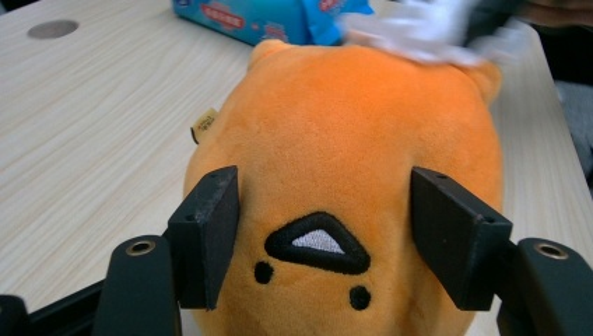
The surface at 118,174 farther than the surface at 385,189 by? Measure in centimeters. A rough figure will do. Answer in a sentence. Answer: Compared with the surface at 385,189, the surface at 118,174 is farther from the lens by 11 cm.
Taking depth into account, what's the distance between the surface at 487,315 and the surface at 118,174? Measure in centimeters. A rough figure will do. Answer in a sentence. Answer: The straight-line distance between the surface at 487,315 and the surface at 118,174 is 23 cm.
how much further is the surface at 480,67 than the surface at 312,146 from the cam
Measure in centimeters. A rough figure will do. Answer in a sentence. Answer: Subtracting the depth of the surface at 312,146 from that of the surface at 480,67 gives 3 cm.
What's the z-distance of the surface at 239,224 from the camera? Measure in centimeters. A rough figure will do. Answer in a sentence. Answer: The surface at 239,224 has a depth from the camera of 9 cm.
